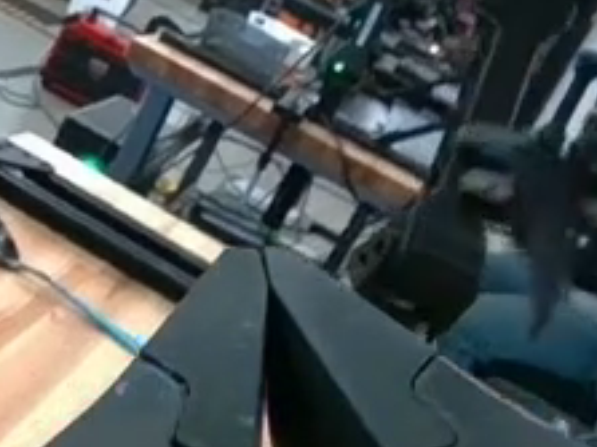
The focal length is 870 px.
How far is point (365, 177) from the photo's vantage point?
5.691 feet

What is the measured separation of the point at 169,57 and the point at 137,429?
1.743 m

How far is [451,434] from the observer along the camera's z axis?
6.5cm

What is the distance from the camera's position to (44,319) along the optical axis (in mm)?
605

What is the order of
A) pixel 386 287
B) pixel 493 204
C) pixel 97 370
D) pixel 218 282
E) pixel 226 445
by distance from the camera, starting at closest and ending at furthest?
pixel 226 445 < pixel 218 282 < pixel 493 204 < pixel 97 370 < pixel 386 287

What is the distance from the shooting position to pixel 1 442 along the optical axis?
0.474 meters

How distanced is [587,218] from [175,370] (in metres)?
0.387

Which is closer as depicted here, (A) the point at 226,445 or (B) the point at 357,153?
(A) the point at 226,445

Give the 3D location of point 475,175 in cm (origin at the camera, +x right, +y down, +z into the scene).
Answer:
(8.6, -2.5, 44.7)

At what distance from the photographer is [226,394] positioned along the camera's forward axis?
0.226 ft

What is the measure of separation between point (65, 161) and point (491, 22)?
1.427 ft

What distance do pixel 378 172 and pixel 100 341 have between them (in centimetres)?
116.1

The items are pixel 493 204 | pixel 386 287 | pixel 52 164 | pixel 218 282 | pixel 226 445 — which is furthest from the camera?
pixel 52 164

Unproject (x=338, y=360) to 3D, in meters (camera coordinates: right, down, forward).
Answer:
(0.003, 0.012, 0.077)

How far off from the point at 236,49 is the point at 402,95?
0.397 metres

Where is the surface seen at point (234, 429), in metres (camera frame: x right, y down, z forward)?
(-0.005, 0.015, 0.064)

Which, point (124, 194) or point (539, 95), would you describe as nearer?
point (539, 95)

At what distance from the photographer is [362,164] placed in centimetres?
172.9

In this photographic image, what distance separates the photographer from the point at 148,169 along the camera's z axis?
2.050m

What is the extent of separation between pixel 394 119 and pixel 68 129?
910 millimetres

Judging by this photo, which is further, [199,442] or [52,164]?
[52,164]

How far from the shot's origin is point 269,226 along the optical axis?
115.14 inches

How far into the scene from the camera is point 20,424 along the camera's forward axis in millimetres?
495
